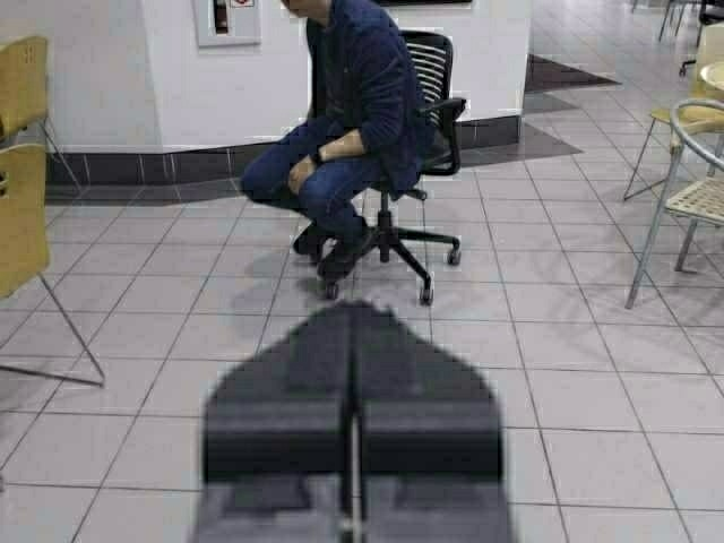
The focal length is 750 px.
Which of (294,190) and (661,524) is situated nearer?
(661,524)

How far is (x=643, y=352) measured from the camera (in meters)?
2.293

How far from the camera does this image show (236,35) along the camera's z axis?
3.248 m

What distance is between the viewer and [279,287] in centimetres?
265.3

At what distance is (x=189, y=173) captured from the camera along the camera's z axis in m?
3.467

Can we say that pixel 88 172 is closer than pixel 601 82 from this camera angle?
Yes

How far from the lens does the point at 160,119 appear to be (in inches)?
130.74

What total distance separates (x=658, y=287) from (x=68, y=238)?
2.255 m

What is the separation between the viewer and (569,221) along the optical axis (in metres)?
3.133

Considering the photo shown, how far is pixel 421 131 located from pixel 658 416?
107.9cm

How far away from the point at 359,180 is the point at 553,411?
0.869 m

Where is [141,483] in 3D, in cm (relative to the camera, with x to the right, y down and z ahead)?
(-53.8, 46.6, 182.4)

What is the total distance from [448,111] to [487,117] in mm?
1539

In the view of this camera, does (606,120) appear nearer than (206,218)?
No

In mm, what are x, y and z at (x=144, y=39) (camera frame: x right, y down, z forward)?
(-917, -1050, 3144)

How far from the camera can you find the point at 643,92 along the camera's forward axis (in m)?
4.940

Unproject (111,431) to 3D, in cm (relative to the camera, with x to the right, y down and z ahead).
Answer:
(-66.9, 37.2, 199.7)

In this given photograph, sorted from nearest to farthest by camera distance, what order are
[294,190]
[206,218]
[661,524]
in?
1. [661,524]
2. [294,190]
3. [206,218]

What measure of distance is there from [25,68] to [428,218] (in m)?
1.698

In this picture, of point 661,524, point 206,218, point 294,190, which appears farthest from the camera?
point 206,218

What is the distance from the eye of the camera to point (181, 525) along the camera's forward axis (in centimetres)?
170.6

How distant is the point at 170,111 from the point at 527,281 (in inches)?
68.31

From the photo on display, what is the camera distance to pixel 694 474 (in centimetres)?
183.9
